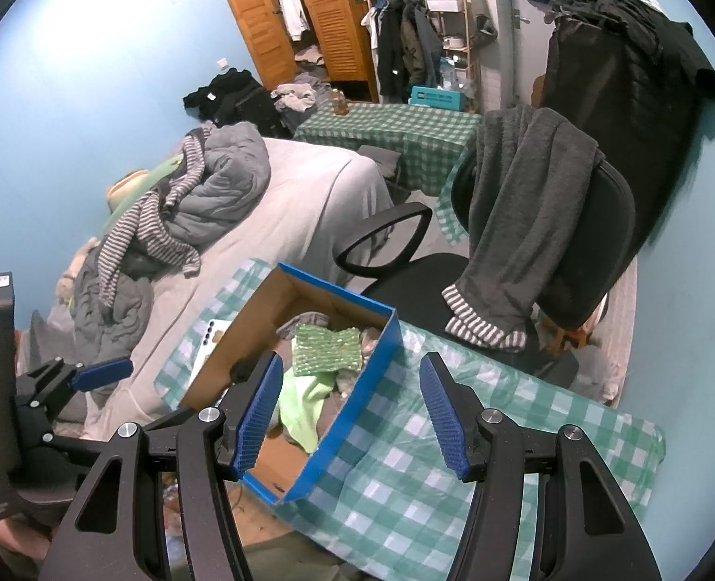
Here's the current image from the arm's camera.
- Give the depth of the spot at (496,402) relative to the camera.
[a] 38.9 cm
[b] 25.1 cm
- a
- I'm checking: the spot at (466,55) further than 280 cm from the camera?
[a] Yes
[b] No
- b
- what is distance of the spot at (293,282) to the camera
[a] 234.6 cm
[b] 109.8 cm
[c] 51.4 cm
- c
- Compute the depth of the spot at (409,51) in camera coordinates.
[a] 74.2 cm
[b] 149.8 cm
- b
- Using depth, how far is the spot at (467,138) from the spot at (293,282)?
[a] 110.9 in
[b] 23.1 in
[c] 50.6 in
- c
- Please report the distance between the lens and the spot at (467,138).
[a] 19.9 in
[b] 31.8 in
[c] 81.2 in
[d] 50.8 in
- d
